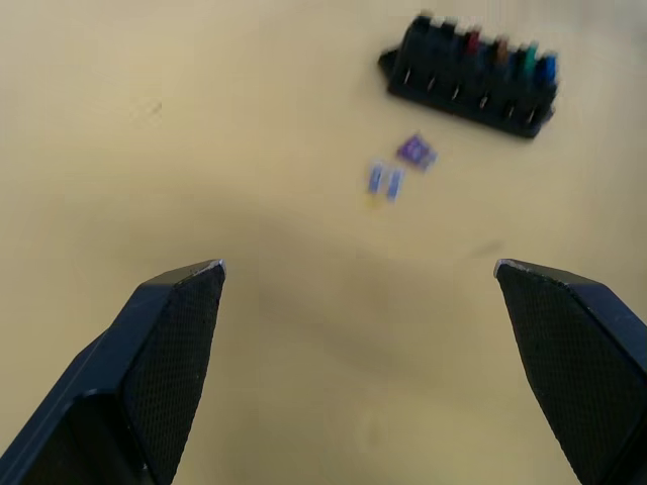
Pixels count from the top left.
How far back from the lens is the point at (539, 83) in m? Just the number.

0.222

How far back from the lens is the point at (560, 367) in m? Just the number.

0.075

How far back from the lens is the point at (608, 361) in m? Just the number.

0.063

How far back from the lens is the point at (176, 412) in m? Just the number.

0.071

How far back from the lens is the point at (422, 168) in m? Just the number.

0.216

How far back from the lens is the point at (618, 443) in m? Just the number.

0.060

From the camera, how far is the point at (214, 265) in m? Just the number.

0.095

Find the real distance, not the image one, between the point at (214, 265) and the point at (176, 412). Give it in m. Just the number.

0.035

